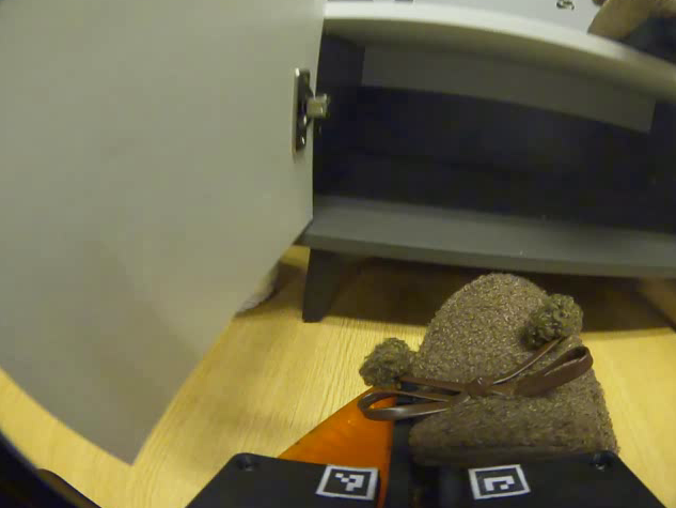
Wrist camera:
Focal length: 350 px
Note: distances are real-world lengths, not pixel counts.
[request] distance from pixel [244, 449] to pixel [662, 374]?
[reply] 381 mm or so.
[request] distance from pixel [550, 456] to pixel [656, 425]?
[reply] 255 mm or so.
[request] distance from pixel [434, 433] to pixel [666, 359]?
[reply] 340 mm or so.
[request] Is pixel [434, 433] at a shallower depth than pixel [244, 449]? Answer yes or no.
[reply] Yes
[request] How far does the camera sit from pixel [550, 456]?
[reply] About 65 mm from the camera.
[request] Which is further off, pixel [656, 425] or pixel [662, 374]?
[reply] My answer is pixel [662, 374].
[request] Say which is nearer to the lens: pixel [666, 359] or pixel [456, 430].
[reply] Pixel [456, 430].
